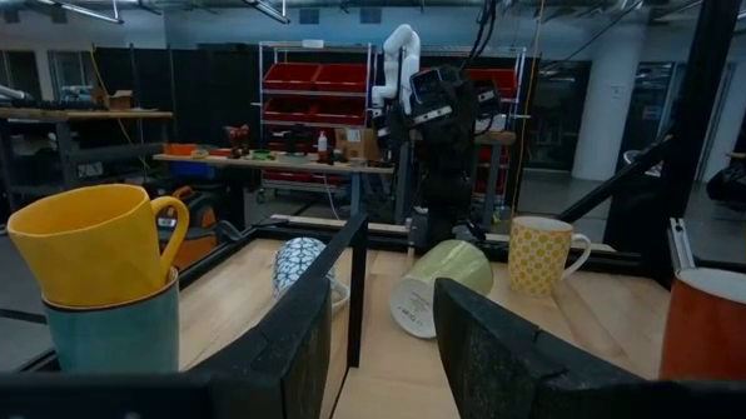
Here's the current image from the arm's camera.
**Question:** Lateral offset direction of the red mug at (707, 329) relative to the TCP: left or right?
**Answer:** right

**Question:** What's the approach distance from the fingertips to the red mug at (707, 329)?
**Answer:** 8.1 in

